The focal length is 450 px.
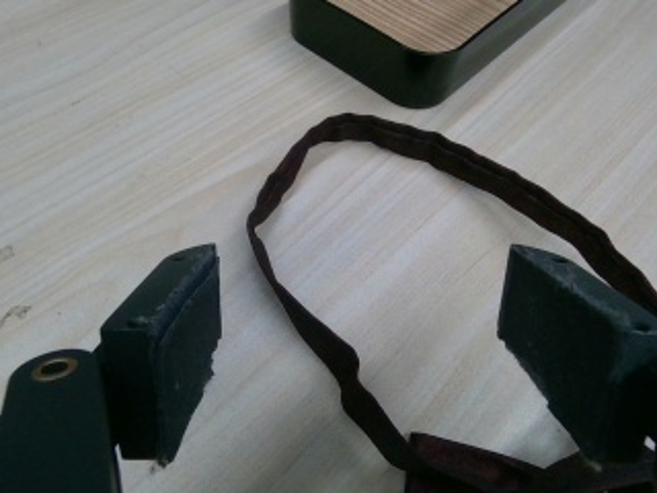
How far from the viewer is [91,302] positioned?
15.4cm

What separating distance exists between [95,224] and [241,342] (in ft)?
0.25

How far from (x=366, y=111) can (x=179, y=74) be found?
3.66 inches

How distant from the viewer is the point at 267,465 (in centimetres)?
13.1

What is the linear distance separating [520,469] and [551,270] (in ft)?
0.25

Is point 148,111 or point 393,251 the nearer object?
point 393,251

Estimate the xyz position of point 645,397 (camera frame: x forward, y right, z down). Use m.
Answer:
(0.069, 0.049, 0.023)

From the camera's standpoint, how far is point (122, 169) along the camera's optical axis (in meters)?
0.18

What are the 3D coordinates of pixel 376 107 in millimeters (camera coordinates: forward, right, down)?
(210, 23, -65)

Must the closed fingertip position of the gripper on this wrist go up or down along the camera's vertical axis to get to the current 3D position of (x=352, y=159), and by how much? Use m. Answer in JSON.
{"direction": "up", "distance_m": 0.045}

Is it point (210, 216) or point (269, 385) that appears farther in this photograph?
point (210, 216)

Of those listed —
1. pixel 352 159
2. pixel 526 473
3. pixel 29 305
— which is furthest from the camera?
pixel 352 159

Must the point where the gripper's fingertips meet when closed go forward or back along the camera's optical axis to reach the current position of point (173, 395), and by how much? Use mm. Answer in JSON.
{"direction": "back", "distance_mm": 40}

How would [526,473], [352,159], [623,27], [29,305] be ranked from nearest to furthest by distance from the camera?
[526,473] → [29,305] → [352,159] → [623,27]

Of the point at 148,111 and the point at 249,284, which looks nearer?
the point at 249,284

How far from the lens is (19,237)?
6.54 inches

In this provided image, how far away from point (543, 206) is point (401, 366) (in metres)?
0.09

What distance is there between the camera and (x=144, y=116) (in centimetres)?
20.1

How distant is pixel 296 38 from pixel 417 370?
176 mm

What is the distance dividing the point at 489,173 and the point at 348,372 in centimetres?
10.4

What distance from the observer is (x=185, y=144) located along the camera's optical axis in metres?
0.19

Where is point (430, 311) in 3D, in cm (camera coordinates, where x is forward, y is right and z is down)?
(15.8, 3.6, 2.3)

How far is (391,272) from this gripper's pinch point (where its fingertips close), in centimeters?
5.4

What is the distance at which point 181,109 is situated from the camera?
20.3 centimetres

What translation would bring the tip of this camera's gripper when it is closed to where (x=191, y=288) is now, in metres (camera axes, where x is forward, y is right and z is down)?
(-0.032, -0.033, 0.000)

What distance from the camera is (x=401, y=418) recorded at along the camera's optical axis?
140 millimetres

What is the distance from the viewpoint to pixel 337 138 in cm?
19.7
